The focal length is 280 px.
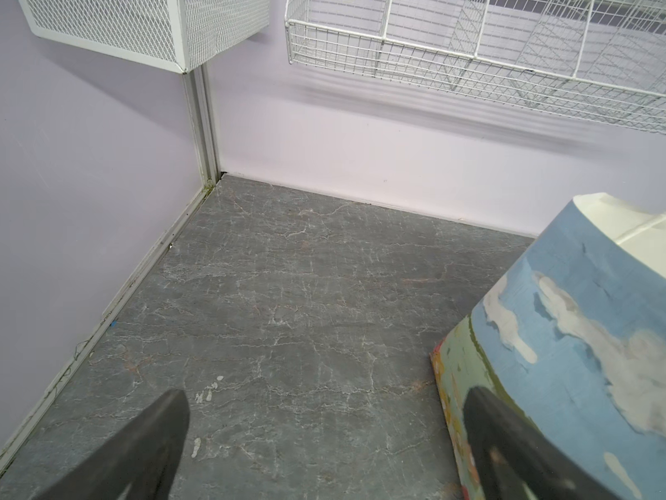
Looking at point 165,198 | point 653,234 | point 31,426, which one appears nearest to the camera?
point 653,234

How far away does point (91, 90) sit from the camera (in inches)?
13.36

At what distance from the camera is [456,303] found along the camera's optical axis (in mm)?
484

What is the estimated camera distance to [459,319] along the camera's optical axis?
0.464 m

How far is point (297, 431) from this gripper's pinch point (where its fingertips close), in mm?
272

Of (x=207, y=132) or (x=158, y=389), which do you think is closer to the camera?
(x=158, y=389)

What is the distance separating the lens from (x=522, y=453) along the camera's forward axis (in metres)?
0.072

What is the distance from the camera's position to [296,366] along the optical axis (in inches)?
14.62

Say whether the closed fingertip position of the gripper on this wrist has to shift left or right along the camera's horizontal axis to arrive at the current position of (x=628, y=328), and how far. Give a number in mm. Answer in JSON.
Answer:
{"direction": "right", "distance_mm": 171}

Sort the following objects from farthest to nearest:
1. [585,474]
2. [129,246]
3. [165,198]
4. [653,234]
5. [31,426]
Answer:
[165,198]
[129,246]
[31,426]
[653,234]
[585,474]

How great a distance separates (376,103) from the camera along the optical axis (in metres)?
0.546

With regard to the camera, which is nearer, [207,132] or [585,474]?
[585,474]

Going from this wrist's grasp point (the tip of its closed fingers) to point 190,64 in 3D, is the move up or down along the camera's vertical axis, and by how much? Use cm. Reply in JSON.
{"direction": "up", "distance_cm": 21.1}

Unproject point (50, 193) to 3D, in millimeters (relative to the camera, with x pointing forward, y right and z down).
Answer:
(309, -328, -61)

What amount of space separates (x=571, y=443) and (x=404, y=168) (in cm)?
50.6

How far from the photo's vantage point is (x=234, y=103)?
0.570m

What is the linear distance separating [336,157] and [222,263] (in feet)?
1.066

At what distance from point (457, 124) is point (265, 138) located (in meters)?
0.390

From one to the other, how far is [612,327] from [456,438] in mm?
209

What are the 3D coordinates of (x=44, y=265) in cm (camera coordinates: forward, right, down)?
(31.6, -34.2, 1.7)

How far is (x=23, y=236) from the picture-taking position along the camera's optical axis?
29.0cm

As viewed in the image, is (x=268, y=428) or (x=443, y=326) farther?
(x=443, y=326)

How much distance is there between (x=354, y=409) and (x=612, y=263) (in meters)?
0.284

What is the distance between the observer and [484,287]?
519 mm

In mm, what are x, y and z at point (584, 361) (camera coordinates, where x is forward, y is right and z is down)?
(189, 160, 67)

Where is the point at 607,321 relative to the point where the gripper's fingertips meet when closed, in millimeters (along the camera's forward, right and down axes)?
(80, 168, -10)

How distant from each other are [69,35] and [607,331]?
479 millimetres
